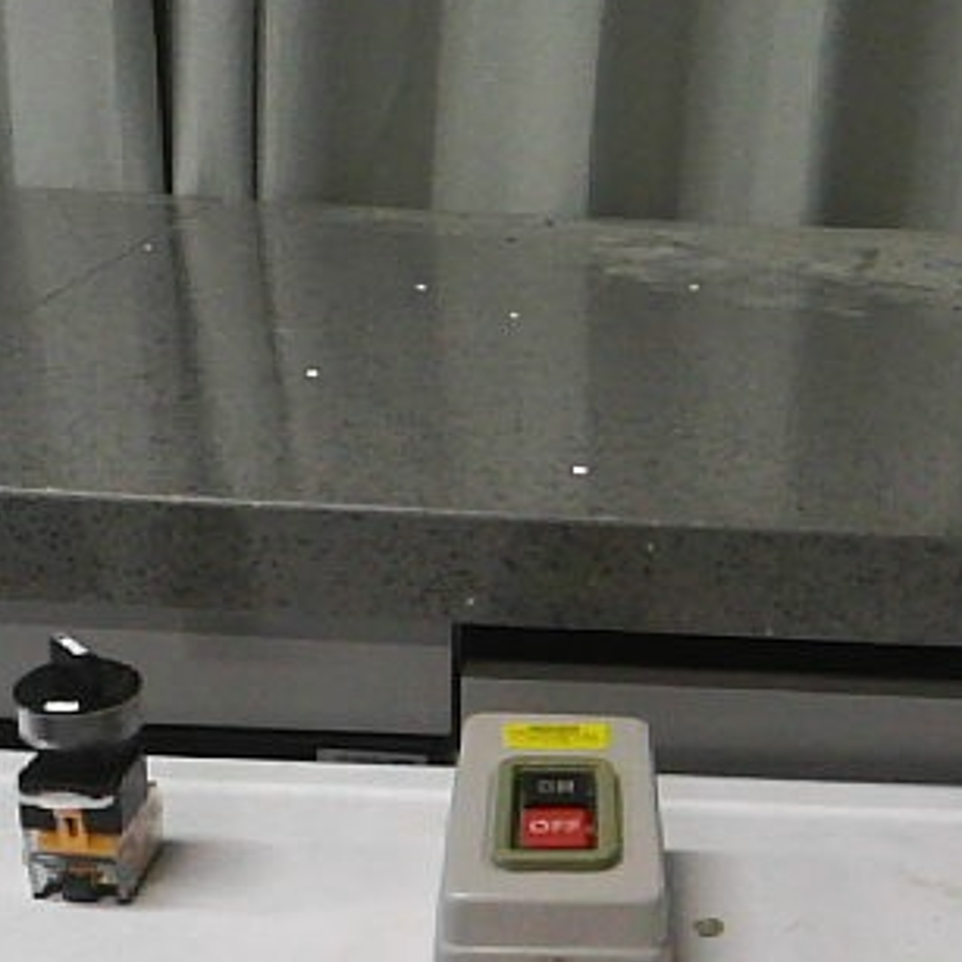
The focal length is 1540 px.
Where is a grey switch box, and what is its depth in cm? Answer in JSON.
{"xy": [553, 891], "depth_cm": 38.3}
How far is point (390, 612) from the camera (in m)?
0.511
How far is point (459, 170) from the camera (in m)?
1.113
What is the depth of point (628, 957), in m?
0.386
